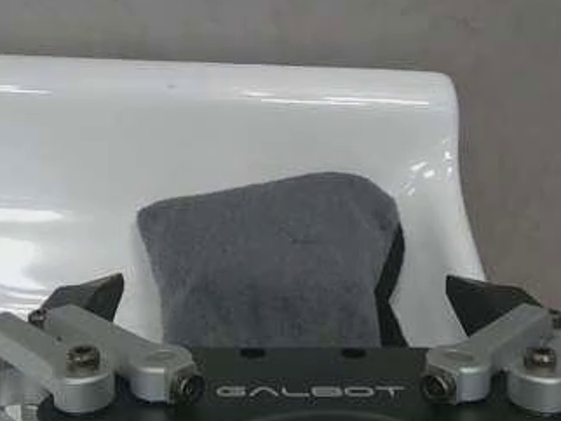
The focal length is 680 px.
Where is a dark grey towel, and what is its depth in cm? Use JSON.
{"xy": [290, 261], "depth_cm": 24.1}
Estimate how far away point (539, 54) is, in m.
0.315
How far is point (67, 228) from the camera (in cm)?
28.8
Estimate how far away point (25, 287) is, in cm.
28.1
